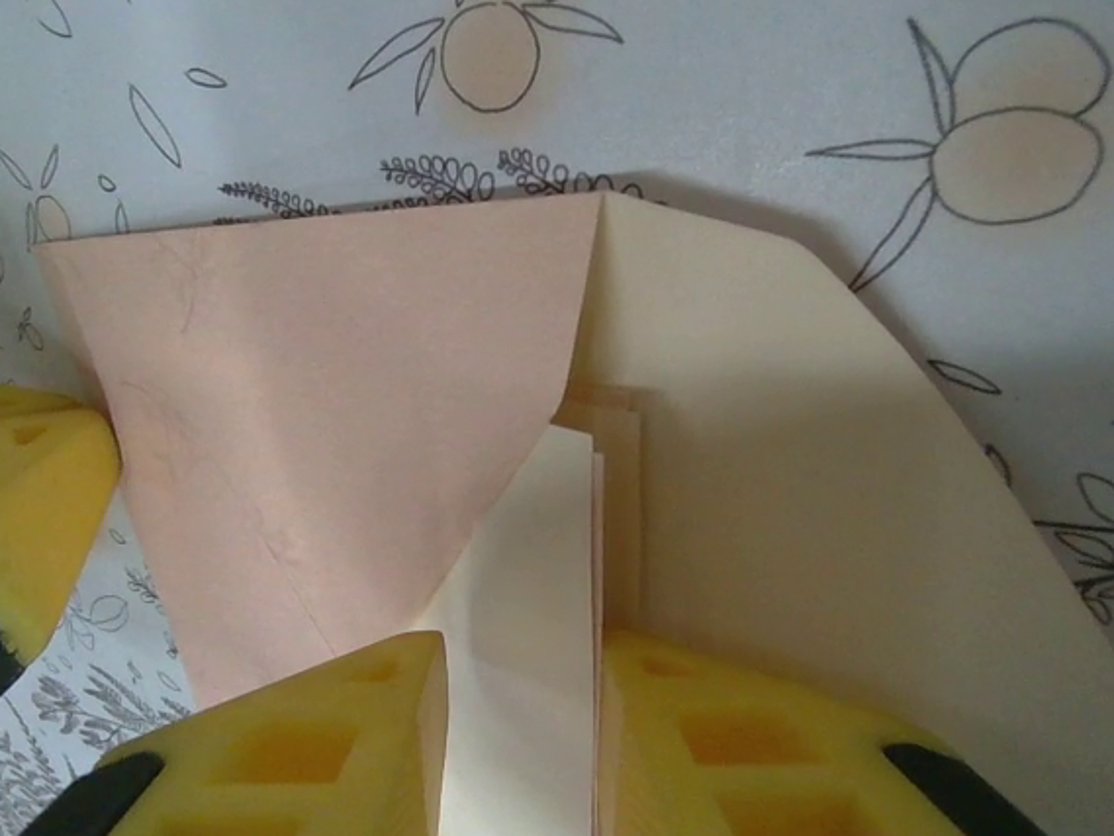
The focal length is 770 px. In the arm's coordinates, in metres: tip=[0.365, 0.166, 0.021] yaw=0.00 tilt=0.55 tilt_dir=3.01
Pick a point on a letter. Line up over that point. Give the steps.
Letter: pixel (533, 572)
Going straight down, the gripper lands at: (537, 643)
Offset right in the picture ≈ -0.001 m
Offset up in the picture ≈ 0.010 m
Picture right, in the arm's axes = (cos(yaw), sin(yaw)) = (cos(0.00), sin(0.00)) = (1.000, 0.000)
Picture up, in the arm's axes = (-sin(yaw), cos(yaw)) = (0.000, 1.000)
Move = offset right × picture right + offset up × picture up = -0.001 × (1.000, 0.000) + 0.010 × (0.000, 1.000) = (-0.001, 0.010) m
Goal = tip + move = (0.365, 0.166) + (-0.001, 0.010) = (0.364, 0.176) m
Length of the move = √((-0.001)² + 0.010²) = 0.010 m
Already lined up (within 0.02 m)? 0.010 < 0.02, so yes
